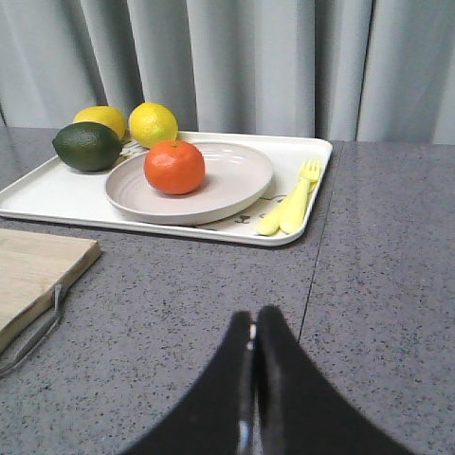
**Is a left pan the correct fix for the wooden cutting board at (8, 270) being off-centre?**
Yes.

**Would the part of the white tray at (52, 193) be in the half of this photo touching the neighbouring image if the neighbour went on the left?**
Yes.

